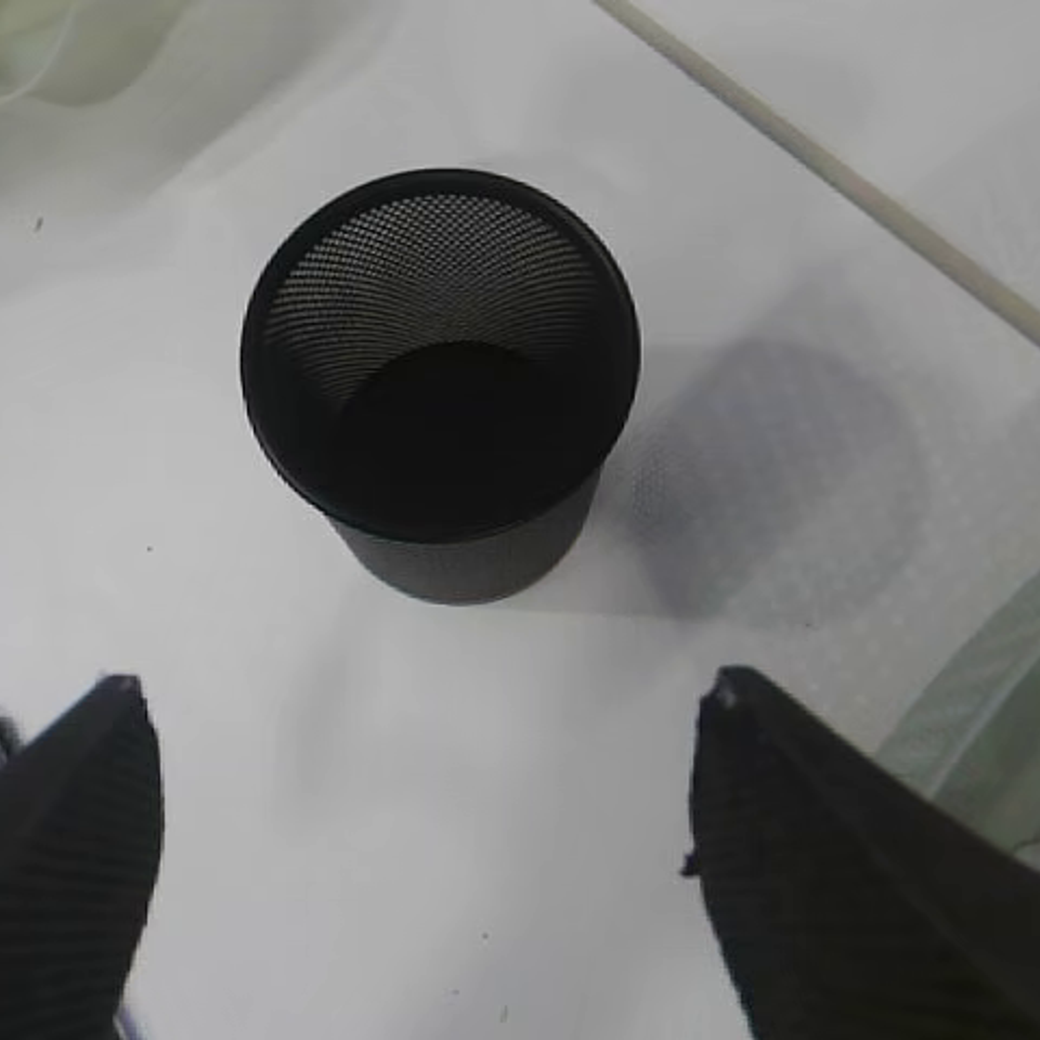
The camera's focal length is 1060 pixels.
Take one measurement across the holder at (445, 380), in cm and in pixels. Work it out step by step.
Real size ~ 8.2 cm
Opposite edges: (314, 507), (592, 229)
Apparent size = sqrt((592 - 314)**2 + (507 - 229)**2) = 393 px
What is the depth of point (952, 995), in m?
0.065
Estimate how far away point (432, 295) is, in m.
0.288
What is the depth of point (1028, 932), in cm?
6.9
